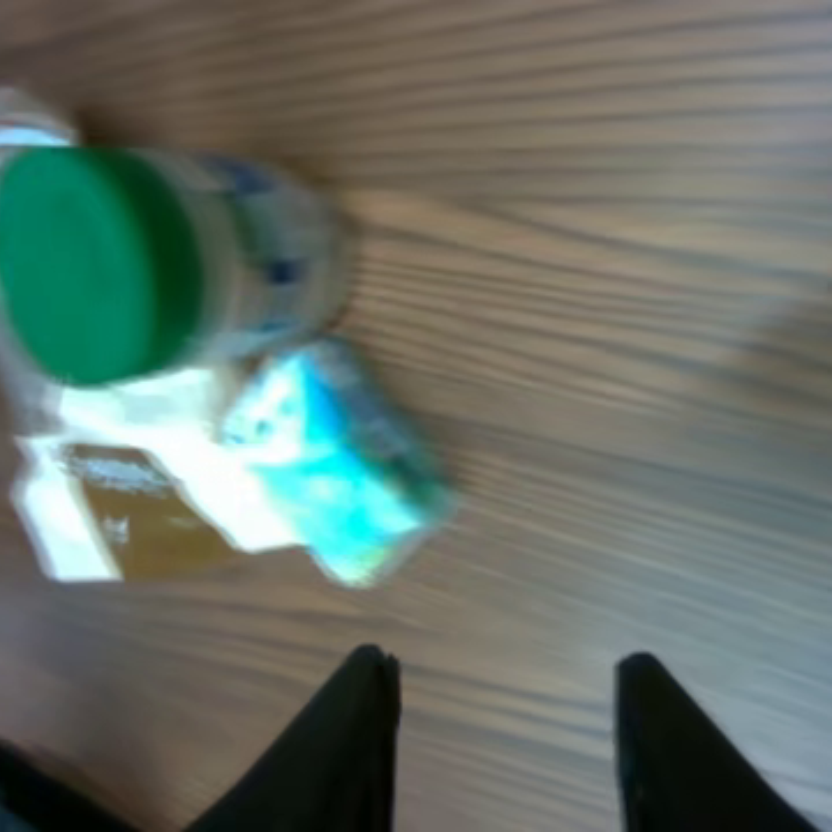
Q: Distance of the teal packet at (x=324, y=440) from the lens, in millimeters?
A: ~246 millimeters.
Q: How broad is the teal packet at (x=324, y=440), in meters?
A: ~0.054 meters.
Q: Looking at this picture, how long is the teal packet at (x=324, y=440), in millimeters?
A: ~81 millimeters.
